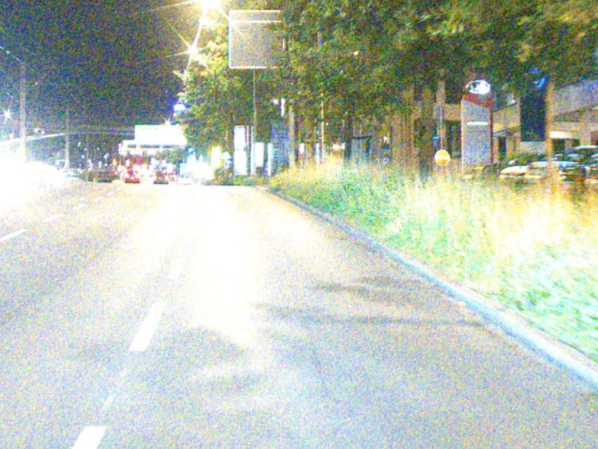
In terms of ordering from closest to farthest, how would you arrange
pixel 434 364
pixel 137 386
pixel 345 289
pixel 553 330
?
pixel 137 386
pixel 434 364
pixel 553 330
pixel 345 289

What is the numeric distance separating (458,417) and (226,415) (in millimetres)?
1367

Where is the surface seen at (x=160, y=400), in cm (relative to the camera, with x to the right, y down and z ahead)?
(-85, 103, 787)

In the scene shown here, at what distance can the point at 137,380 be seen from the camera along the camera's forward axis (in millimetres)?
8518

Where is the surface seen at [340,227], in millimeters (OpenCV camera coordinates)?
(892, 59, 27202)

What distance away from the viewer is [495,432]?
7.16 metres

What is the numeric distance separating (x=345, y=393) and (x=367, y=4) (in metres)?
19.5

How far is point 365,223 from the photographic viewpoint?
83.7ft

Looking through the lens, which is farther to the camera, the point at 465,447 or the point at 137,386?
the point at 137,386

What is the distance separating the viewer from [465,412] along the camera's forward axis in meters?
7.67

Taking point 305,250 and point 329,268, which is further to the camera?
point 305,250

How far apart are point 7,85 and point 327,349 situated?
71105mm

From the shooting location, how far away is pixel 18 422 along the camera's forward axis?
23.6 feet

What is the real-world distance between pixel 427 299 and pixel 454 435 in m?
6.68

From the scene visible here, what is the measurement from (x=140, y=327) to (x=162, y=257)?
7.61 metres

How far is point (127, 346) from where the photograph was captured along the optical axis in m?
10.1

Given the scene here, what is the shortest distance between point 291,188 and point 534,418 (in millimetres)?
38384

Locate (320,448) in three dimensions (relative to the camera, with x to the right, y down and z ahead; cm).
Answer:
(11, 111, 664)

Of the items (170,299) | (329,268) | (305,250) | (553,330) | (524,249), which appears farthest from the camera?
(305,250)

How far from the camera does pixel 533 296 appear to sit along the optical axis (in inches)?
472

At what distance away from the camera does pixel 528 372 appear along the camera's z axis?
9111 millimetres

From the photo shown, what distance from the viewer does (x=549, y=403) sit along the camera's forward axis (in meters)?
7.97

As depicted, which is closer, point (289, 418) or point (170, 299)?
point (289, 418)
